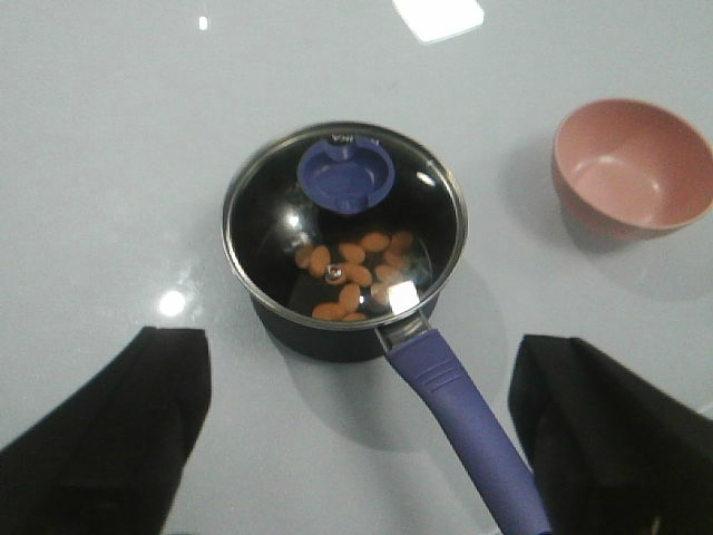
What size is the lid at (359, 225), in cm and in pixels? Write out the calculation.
Real span ≈ 16.9 cm
Endpoints: (223, 225), (466, 225)
Span in the image = 466 - 223 = 243 px
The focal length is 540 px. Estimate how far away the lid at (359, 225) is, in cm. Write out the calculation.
Distance = focal length × real span / span in the image = 540 × 16.9 / 243 = 37.6 cm
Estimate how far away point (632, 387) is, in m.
0.083
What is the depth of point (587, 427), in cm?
8.1
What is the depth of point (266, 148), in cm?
41.5
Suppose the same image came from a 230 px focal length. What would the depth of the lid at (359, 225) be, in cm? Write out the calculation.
Distance = focal length × real span / span in the image = 230 × 16.9 / 243 = 16.0 cm
